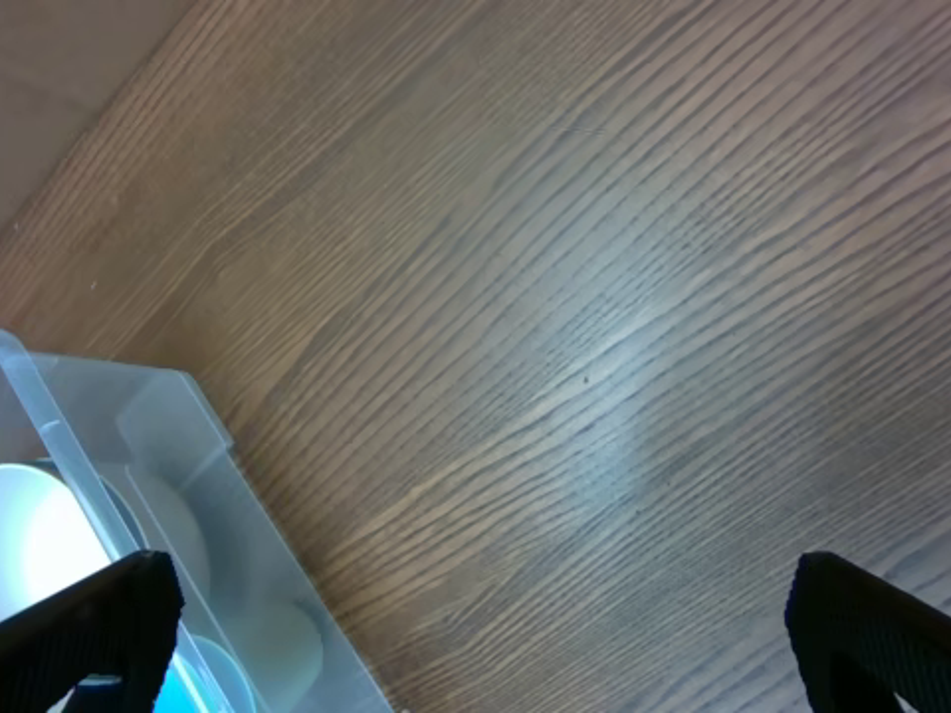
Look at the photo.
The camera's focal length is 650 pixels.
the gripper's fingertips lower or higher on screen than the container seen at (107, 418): lower
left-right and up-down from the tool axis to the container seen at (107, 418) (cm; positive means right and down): (-21.1, 11.5)
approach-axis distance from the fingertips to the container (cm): 24.4
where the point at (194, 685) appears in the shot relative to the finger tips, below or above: below
